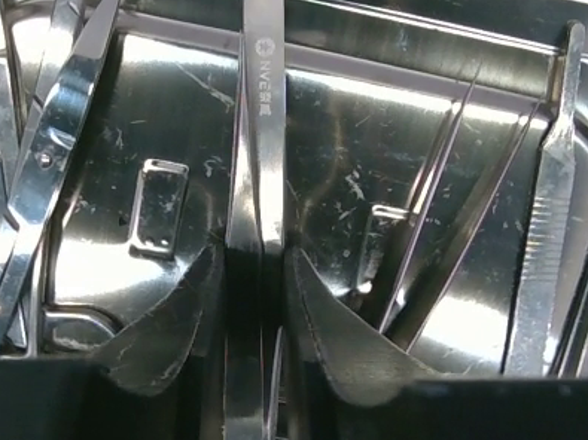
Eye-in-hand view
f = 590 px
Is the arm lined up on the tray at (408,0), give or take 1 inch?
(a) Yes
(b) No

b

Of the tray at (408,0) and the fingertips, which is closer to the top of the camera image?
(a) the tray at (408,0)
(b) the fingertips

a

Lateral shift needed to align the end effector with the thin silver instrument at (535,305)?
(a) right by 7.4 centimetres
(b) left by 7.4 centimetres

a

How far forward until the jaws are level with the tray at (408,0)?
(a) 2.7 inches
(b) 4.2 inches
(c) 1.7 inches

c

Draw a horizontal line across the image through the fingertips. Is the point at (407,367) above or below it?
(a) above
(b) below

b

